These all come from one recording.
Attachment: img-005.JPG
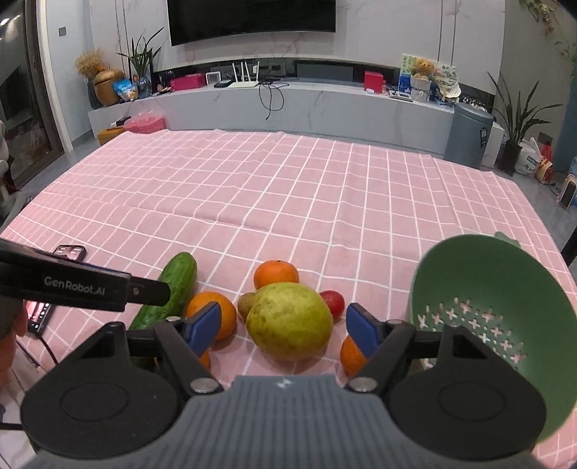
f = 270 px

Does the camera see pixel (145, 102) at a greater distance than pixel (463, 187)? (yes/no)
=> yes
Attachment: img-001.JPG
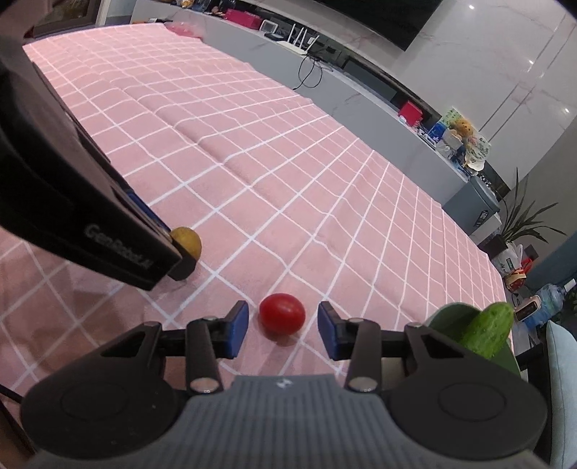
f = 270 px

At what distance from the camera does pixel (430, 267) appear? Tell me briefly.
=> Its depth is about 0.324 m.
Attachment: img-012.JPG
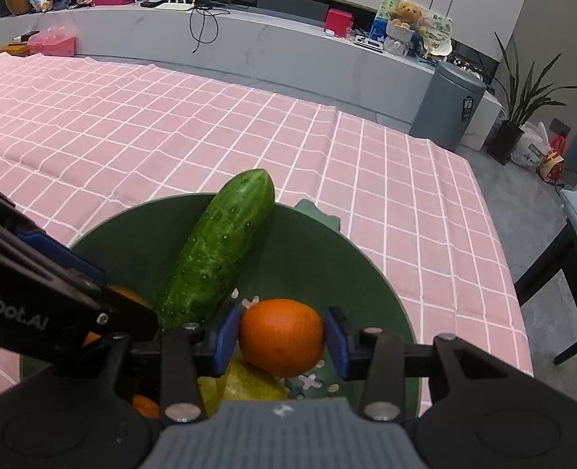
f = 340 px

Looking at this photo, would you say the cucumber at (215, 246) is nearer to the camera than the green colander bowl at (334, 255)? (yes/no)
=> yes
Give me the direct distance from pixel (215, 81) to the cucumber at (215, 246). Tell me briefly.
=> About 0.455 m, straight-line.
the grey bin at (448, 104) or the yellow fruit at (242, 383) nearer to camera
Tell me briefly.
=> The yellow fruit, I think.
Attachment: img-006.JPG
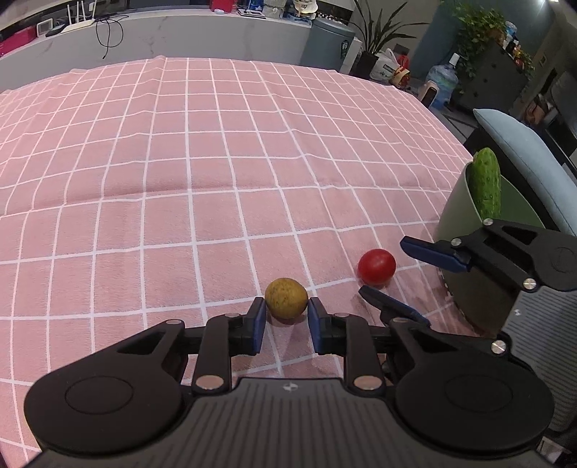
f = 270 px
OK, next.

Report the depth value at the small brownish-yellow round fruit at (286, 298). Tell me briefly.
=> It's roughly 0.152 m from the lens.
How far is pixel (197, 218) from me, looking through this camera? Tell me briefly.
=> The depth is 0.196 m.
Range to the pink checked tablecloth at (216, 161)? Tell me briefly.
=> The camera is 0.234 m from the pink checked tablecloth at (216, 161).
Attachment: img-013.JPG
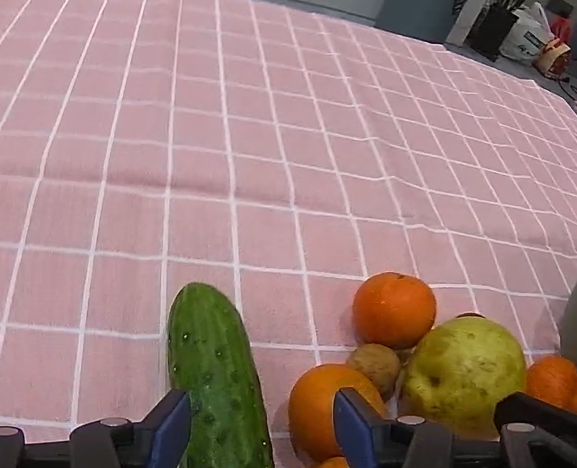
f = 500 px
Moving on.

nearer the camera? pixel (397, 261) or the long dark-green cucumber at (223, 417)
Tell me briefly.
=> The long dark-green cucumber at (223, 417) is nearer.
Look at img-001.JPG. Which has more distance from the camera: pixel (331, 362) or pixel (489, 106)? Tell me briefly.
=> Pixel (489, 106) is the more distant one.
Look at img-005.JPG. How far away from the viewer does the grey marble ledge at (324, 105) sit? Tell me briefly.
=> The camera is 1.503 m from the grey marble ledge at (324, 105).
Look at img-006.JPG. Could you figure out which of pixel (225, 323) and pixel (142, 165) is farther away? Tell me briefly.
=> pixel (142, 165)
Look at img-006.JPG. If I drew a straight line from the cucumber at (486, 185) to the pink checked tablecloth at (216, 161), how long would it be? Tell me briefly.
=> 0.257 m or so.
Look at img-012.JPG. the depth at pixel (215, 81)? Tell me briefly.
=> Somewhere near 0.531 m.
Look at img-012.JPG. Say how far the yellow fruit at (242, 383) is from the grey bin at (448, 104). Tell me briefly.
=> Close to 1.477 m.
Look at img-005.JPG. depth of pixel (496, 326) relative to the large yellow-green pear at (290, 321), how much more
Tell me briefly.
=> Estimated 0.031 m.
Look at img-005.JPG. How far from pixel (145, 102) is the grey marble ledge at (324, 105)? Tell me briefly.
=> Best guess: 1.407 m.
